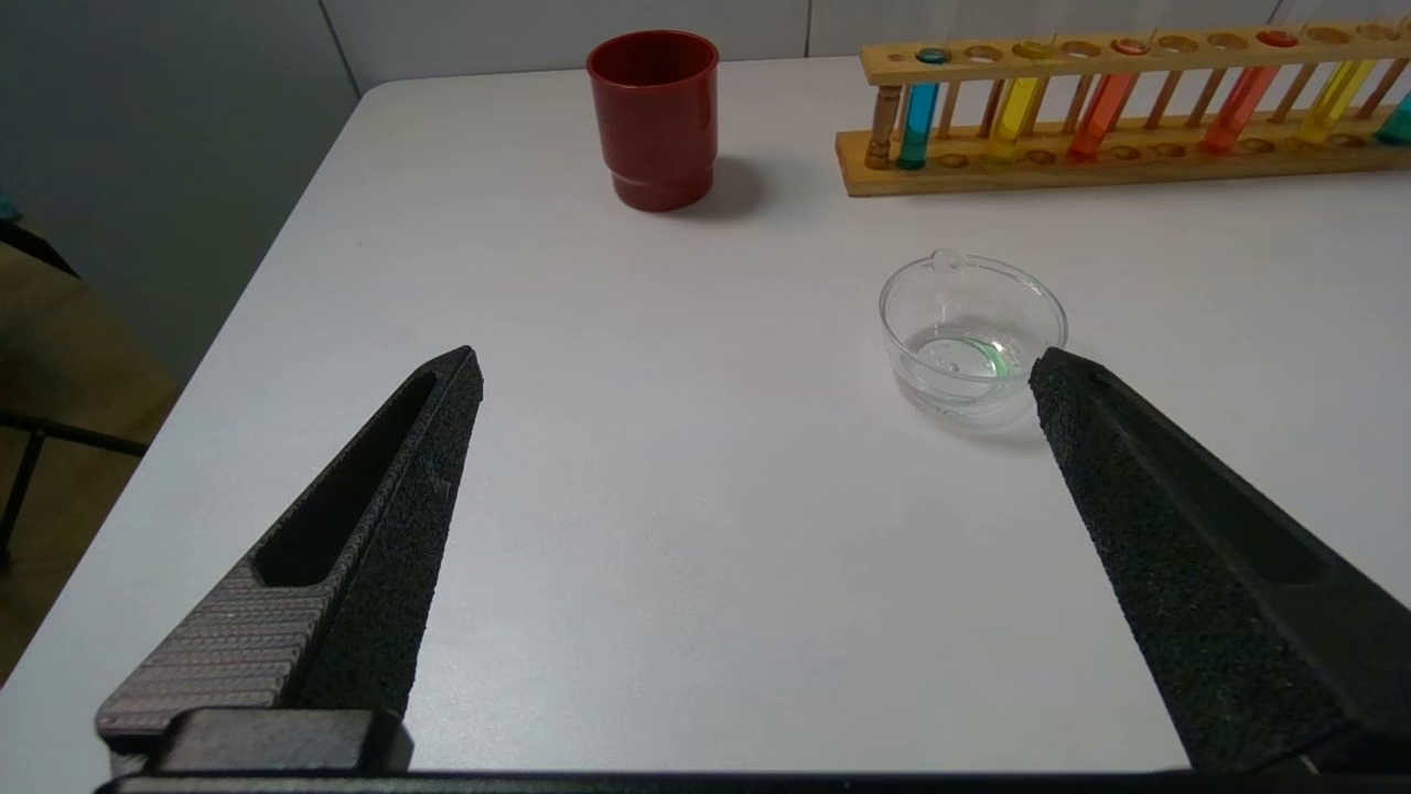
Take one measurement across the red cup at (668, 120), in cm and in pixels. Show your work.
Physical span ≈ 7.3 cm
Edges: (598, 120), (715, 120)
Apparent span = 715 − 598 = 117 px
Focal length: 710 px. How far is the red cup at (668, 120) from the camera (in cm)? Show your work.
Depth = focal length × physical span ÷ apparent span = 710 × 7.3 ÷ 117 = 44.3 cm
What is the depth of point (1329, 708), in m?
0.065
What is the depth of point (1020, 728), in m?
0.260
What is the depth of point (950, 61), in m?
0.420
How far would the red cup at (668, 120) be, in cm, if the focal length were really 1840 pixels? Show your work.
Depth = focal length × physical span ÷ apparent span = 1840 × 7.3 ÷ 117 = 114.8 cm
